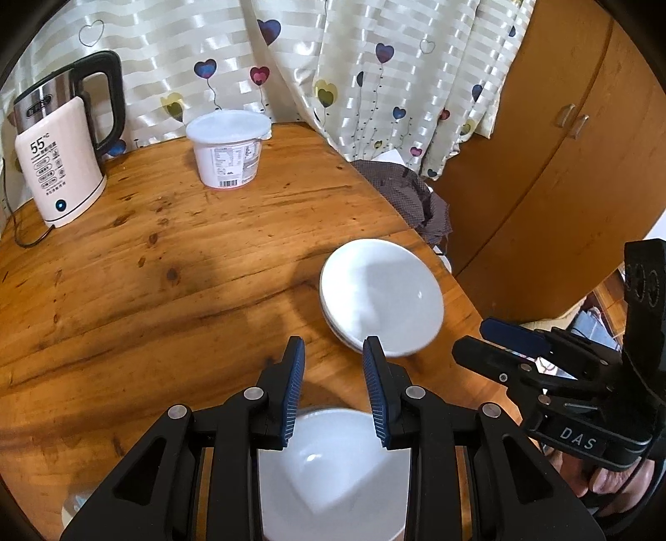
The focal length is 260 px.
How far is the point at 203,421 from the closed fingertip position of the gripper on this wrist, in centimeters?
7.7

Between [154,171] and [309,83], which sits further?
[309,83]

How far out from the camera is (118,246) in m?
0.23

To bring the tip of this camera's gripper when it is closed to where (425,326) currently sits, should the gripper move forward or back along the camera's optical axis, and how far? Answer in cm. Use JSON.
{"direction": "forward", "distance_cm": 7.9}

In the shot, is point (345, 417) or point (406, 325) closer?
point (345, 417)

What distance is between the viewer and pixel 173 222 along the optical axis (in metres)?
0.27

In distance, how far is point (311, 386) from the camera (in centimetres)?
20.9

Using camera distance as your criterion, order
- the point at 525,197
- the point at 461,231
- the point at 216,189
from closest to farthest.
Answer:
the point at 216,189, the point at 525,197, the point at 461,231

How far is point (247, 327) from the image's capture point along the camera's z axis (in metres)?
0.23

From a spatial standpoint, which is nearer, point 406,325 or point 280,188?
point 406,325

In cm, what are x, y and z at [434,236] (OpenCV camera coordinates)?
(30.4, -12.2, 70.0)

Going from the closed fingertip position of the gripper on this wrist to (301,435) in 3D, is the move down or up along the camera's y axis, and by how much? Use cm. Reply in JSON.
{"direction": "down", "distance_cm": 7.0}

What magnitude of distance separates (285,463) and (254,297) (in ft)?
0.51

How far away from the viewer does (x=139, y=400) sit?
0.16m

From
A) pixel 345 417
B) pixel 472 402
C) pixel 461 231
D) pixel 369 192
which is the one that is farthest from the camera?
pixel 461 231

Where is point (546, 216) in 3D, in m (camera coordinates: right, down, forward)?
(0.701, -0.203, 0.592)

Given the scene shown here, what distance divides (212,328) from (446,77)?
2.793 ft

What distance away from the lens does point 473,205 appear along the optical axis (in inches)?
32.60

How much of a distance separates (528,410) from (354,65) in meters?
0.64

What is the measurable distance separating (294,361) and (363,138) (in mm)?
810

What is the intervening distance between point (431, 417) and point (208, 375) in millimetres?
191

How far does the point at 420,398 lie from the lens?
7.4 centimetres

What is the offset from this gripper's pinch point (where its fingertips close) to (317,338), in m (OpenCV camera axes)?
(-0.012, 0.021, 0.106)

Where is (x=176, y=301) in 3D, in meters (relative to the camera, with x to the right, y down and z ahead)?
(-0.154, 0.023, 0.221)

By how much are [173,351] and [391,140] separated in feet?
2.91

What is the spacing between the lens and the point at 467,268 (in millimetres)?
952

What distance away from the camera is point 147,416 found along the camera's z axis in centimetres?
15.4
